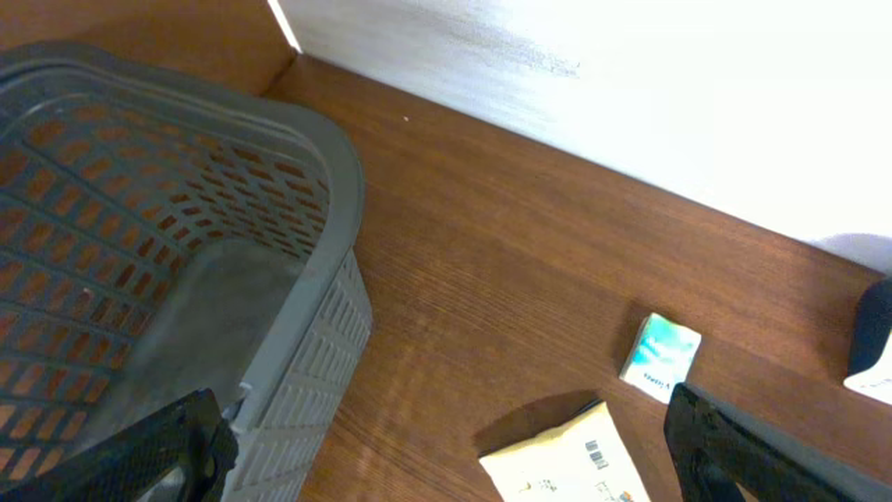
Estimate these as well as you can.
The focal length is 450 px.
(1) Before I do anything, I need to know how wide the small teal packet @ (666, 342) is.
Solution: About 2.2 in
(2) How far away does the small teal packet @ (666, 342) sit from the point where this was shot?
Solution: About 18.1 in
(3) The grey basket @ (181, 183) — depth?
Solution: About 16.9 in
